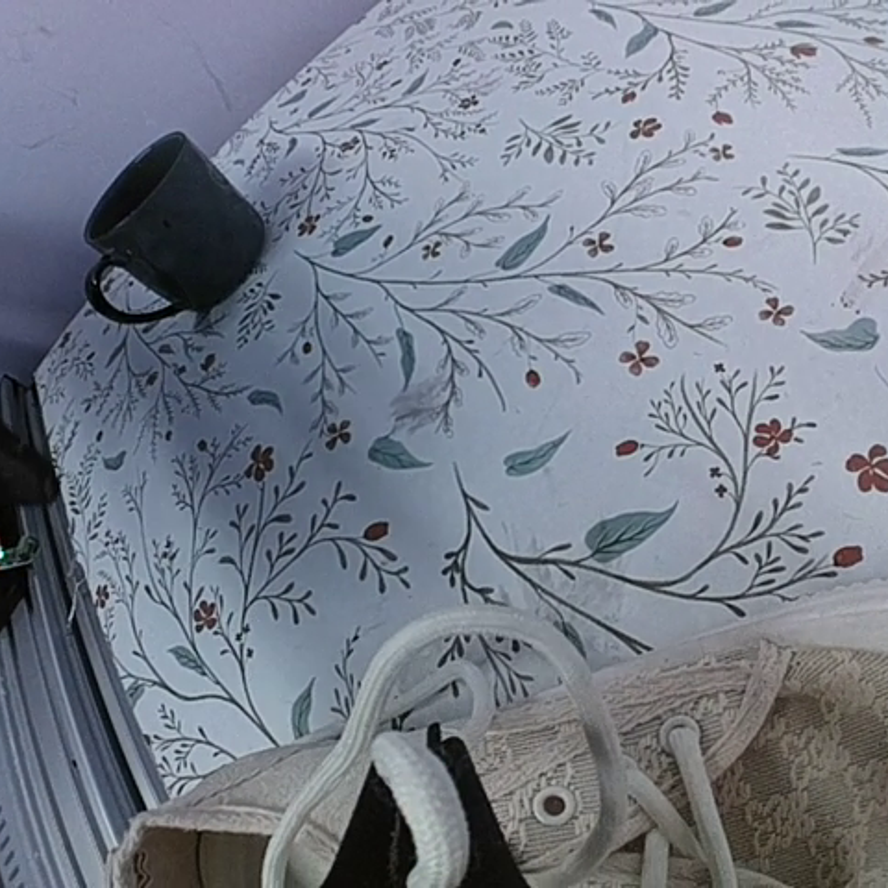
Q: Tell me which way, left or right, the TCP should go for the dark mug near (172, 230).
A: left
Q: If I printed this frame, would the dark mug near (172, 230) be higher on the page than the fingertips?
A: yes
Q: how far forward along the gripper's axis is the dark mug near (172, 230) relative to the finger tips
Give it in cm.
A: 29
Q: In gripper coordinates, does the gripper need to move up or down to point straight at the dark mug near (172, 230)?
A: up
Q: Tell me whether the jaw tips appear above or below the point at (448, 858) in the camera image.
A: above
